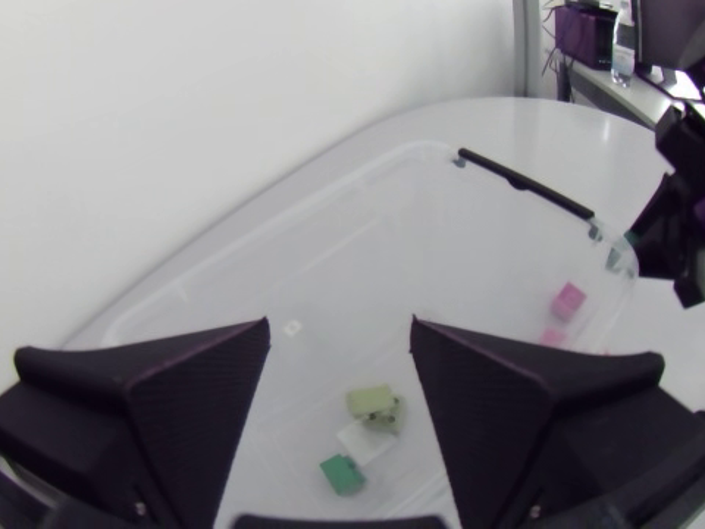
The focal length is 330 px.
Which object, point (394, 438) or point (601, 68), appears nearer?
point (394, 438)

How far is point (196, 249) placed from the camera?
48.9cm

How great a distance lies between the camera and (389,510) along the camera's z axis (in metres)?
0.220

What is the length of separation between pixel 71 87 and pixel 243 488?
0.502 metres

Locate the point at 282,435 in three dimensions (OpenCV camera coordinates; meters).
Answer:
(-0.064, 0.163, 0.281)

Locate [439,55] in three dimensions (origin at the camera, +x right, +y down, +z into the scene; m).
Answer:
(0.235, -0.538, 0.721)

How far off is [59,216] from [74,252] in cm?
6.1

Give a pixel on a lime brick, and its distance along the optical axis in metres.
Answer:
[372, 403], 0.277 metres

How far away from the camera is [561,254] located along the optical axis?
0.354 m

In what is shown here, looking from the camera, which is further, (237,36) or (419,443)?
(237,36)

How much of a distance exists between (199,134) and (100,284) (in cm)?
28.8

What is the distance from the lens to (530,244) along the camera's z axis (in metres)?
0.374

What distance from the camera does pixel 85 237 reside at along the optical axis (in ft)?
1.228

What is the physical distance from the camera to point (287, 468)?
0.259 meters

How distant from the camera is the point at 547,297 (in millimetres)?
322

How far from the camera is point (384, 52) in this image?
601mm

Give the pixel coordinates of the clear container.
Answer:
(322, 191)

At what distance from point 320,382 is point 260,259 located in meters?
0.160

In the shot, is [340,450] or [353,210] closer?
[353,210]
